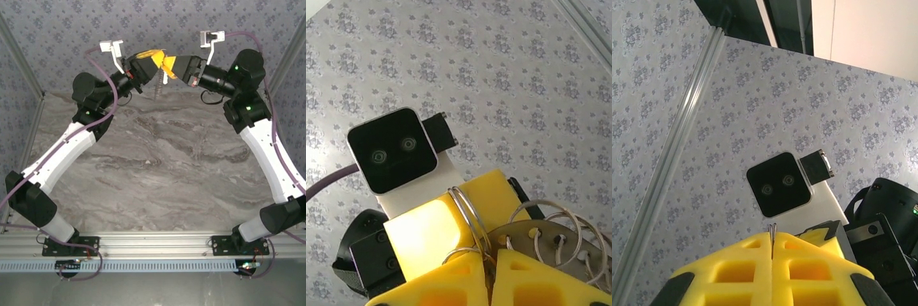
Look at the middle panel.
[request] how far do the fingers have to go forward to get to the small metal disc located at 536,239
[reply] 10 mm
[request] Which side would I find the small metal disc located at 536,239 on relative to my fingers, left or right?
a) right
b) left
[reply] a
